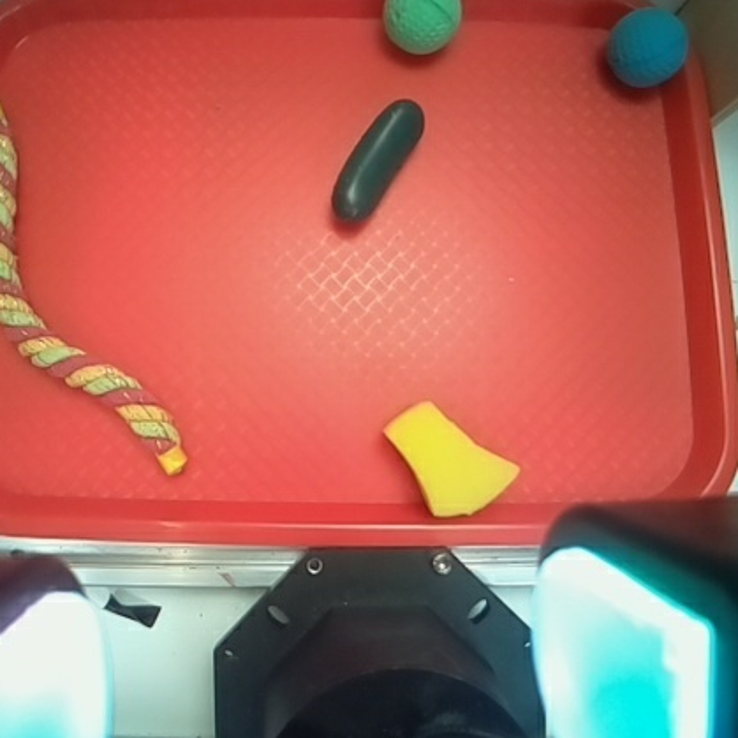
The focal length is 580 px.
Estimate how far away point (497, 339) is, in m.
0.291
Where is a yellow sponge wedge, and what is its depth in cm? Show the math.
Pixel: (446, 460)
Edge pixels: (423, 402), (485, 506)
Span in the image = √((485 − 423)² + (506 − 402)²) = 121 px
Actual span ≈ 5.4 cm
Distance = focal length × actual span / span in the image = 580 × 5.4 / 121 = 25.9 cm
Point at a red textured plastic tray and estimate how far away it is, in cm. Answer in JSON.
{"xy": [321, 437], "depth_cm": 28.6}
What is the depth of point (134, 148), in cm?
29.9
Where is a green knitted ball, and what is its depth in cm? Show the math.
Pixel: (423, 11)
Edge pixels: (384, 13), (462, 13)
Span in the image = 462 − 384 = 78 px
Actual span ≈ 3.9 cm
Distance = focal length × actual span / span in the image = 580 × 3.9 / 78 = 29.0 cm
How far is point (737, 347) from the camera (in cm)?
28.0
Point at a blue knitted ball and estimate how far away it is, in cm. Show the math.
Pixel: (649, 46)
Edge pixels: (649, 7), (649, 87)
Span in the image = 87 − 7 = 80 px
Actual span ≈ 3.9 cm
Distance = focal length × actual span / span in the image = 580 × 3.9 / 80 = 28.3 cm
